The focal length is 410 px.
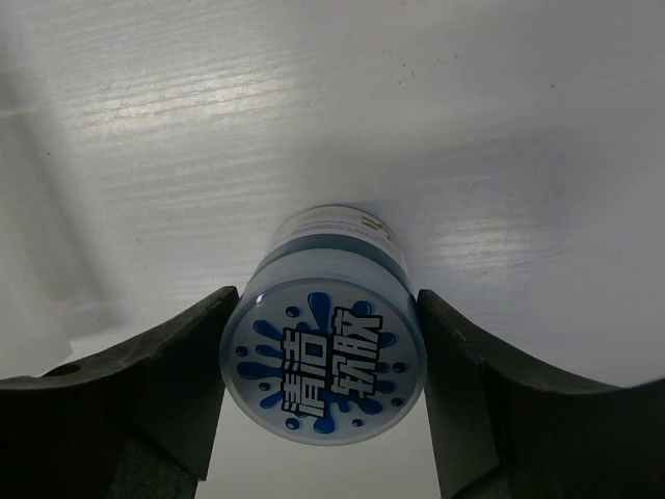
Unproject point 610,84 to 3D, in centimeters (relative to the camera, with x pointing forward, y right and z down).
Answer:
(15.4, 10.2, -6.2)

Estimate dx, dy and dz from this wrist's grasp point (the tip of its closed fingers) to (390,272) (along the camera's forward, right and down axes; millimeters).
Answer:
(-19, 21, -11)

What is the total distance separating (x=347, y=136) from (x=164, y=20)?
81 mm

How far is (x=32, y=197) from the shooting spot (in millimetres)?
176

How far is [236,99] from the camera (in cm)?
16.1

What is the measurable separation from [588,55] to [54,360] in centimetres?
24.7

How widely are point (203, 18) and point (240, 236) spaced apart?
87 mm

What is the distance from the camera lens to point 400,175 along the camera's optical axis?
0.17 metres

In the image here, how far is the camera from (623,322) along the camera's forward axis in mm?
191

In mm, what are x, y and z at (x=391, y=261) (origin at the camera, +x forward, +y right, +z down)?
(138, 17, 5)

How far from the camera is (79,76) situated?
0.16 meters

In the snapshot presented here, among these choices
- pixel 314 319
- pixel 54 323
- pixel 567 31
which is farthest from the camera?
pixel 54 323

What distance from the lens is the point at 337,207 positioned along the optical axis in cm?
17.1

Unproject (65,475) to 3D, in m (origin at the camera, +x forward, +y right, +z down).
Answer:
(0.061, -0.042, 0.035)

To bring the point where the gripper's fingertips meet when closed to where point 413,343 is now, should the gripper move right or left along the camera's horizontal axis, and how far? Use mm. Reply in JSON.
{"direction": "right", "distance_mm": 26}

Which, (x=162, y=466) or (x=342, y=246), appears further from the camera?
(x=342, y=246)

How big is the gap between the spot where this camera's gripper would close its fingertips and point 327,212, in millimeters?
36

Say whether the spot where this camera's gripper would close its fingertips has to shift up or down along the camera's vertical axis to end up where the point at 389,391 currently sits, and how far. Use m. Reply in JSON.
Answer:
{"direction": "down", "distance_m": 0.024}

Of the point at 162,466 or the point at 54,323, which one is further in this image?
the point at 54,323

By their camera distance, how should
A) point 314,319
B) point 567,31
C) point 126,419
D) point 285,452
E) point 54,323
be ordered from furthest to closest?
point 285,452 > point 54,323 > point 567,31 > point 314,319 > point 126,419

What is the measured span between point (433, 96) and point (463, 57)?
0.67 inches

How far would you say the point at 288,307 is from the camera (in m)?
0.11

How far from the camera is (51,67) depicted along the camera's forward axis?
0.16 meters

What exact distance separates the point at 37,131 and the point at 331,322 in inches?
5.94

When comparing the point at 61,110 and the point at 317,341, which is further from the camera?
the point at 61,110

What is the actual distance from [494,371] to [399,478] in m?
0.20

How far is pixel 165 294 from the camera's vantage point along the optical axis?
195mm
